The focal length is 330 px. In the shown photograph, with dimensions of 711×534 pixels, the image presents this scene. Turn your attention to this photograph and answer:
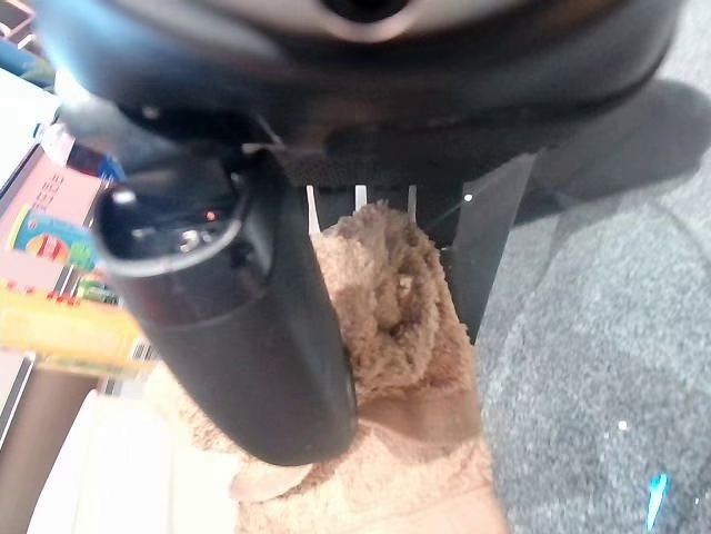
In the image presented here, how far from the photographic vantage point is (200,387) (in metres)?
0.068

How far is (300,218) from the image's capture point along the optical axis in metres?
0.070

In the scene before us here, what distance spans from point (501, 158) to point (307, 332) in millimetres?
54

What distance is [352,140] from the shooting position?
6.2cm

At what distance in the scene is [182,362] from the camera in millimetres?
64

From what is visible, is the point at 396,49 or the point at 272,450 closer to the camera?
the point at 396,49

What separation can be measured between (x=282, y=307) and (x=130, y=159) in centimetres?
3.5

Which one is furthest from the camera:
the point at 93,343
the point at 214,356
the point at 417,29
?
the point at 93,343

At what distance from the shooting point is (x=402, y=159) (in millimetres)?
71

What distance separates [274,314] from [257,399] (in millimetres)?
21

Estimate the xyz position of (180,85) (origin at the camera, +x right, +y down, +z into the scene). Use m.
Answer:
(-0.025, -0.028, 0.049)

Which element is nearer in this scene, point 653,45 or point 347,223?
point 653,45

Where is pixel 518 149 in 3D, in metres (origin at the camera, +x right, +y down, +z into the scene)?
(0.032, -0.025, 0.065)

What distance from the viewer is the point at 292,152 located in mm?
65

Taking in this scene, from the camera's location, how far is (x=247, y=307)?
6.0cm

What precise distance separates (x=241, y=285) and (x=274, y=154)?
0.088ft

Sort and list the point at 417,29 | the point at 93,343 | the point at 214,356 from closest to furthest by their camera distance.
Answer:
the point at 417,29
the point at 214,356
the point at 93,343

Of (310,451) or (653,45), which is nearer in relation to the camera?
(653,45)

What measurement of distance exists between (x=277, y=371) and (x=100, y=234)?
0.040 metres

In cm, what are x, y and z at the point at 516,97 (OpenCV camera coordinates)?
(2.6, -2.9, 5.3)

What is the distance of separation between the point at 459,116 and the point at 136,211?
57 mm

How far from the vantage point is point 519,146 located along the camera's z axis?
64 mm

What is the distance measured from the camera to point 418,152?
0.222ft
